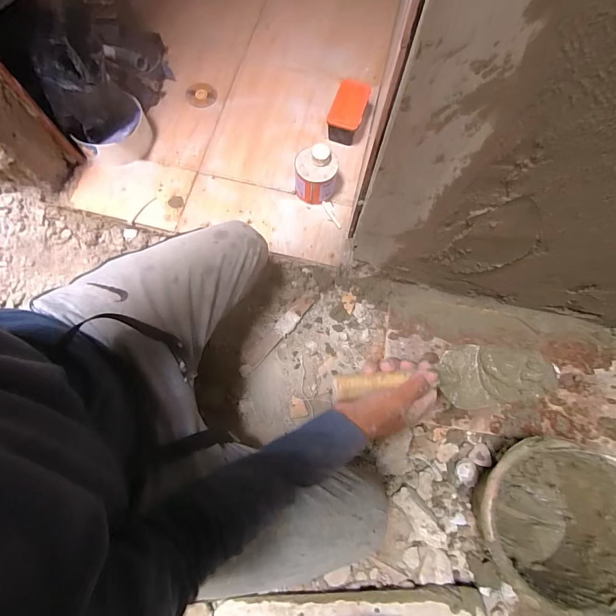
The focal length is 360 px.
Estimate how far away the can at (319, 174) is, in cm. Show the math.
Edge pixels: (315, 143), (315, 205)
True size ≈ 14.4 cm
Size in the image = 205 - 143 = 62 px
Depth = focal length · true size / size in the image = 360 · 14.4 / 62 = 83.6 cm
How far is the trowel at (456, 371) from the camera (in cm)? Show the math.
Edge pixels: (334, 376), (558, 376)
True size ≈ 29.8 cm
Size in the image = 558 - 334 = 224 px
Depth = focal length · true size / size in the image = 360 · 29.8 / 224 = 47.9 cm
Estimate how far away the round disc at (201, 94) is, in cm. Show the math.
Edge pixels: (185, 95), (217, 95)
True size ≈ 8.6 cm
Size in the image = 217 - 185 = 32 px
Depth = focal length · true size / size in the image = 360 · 8.6 / 32 = 96.8 cm
